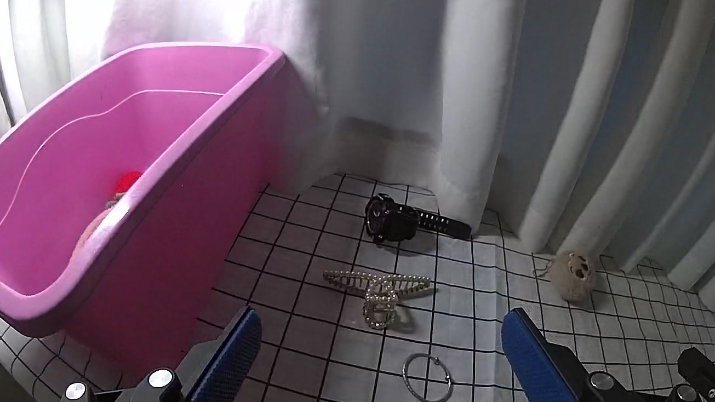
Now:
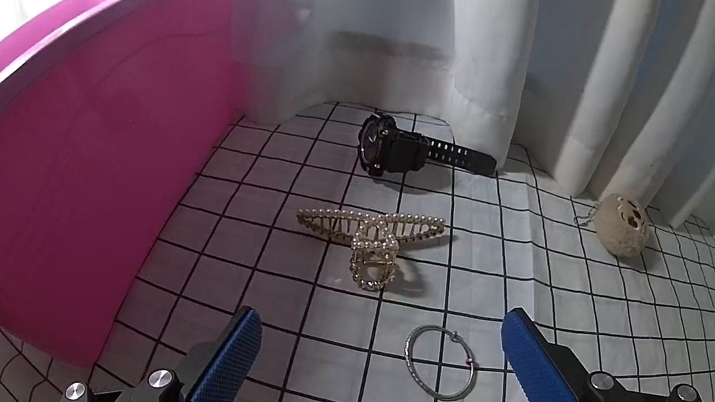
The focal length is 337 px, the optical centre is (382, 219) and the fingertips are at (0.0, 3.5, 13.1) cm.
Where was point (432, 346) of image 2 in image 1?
[421, 367]
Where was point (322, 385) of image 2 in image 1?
[345, 394]
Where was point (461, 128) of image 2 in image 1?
[444, 202]
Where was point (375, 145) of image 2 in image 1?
[379, 219]
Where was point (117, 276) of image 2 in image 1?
[181, 315]
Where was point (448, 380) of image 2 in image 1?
[432, 391]
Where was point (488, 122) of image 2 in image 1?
[465, 199]
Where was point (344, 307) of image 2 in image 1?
[359, 341]
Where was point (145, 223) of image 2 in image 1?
[199, 272]
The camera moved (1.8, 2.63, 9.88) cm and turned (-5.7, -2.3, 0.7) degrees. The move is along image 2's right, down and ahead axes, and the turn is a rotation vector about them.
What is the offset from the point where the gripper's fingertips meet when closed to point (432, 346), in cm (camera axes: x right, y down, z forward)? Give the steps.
Same point in image 1: (421, 367)
Lens distortion: too large to triangulate
Estimated depth ≈ 21.7 cm
Right of the camera ≈ 3.5 cm
Down from the camera ≈ 8.7 cm
Offset = (right, down, depth) - fingertips = (3.5, 8.7, 21.7) - (0.0, 3.5, 13.1) = (3.5, 5.2, 8.6) cm
Is that point where the fingertips would close? no
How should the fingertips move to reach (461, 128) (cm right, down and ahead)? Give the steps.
Same point in image 1: (444, 202)
Lens distortion: too large to triangulate
Estimated depth ≈ 32.8 cm
Right of the camera ≈ 8.1 cm
Down from the camera ≈ -9.3 cm
Offset = (right, down, depth) - fingertips = (8.1, -9.3, 32.8) - (0.0, 3.5, 13.1) = (8.1, -12.8, 19.7) cm
Is that point where the fingertips would close? no
